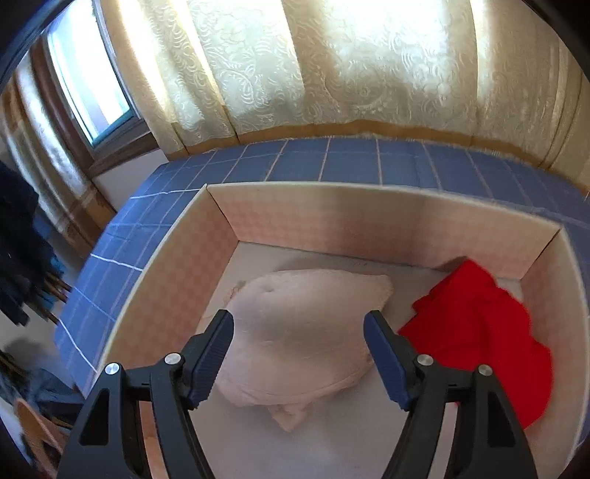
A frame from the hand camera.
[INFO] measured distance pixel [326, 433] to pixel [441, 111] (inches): 18
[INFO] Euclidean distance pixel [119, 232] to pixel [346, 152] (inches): 19
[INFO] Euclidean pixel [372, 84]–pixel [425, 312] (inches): 14
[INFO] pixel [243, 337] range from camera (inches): 5
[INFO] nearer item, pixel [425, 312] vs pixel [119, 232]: pixel [425, 312]
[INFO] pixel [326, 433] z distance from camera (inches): 5
